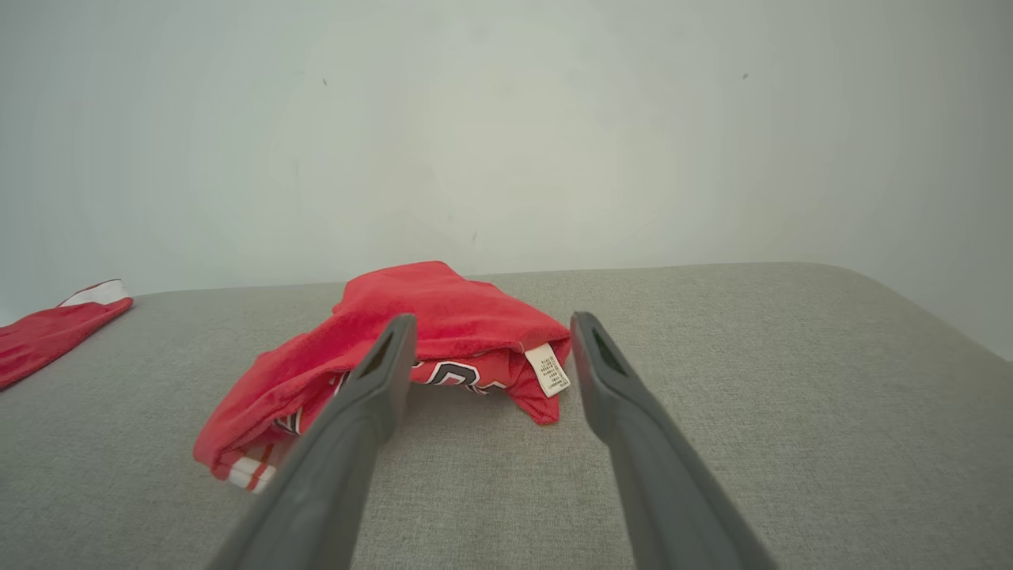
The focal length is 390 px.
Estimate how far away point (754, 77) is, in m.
0.50
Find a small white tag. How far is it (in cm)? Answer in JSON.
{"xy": [554, 381], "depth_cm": 25.6}
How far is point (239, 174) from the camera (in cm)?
63.2
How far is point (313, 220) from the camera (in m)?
0.66
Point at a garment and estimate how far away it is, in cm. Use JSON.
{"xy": [479, 327], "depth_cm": 24.7}
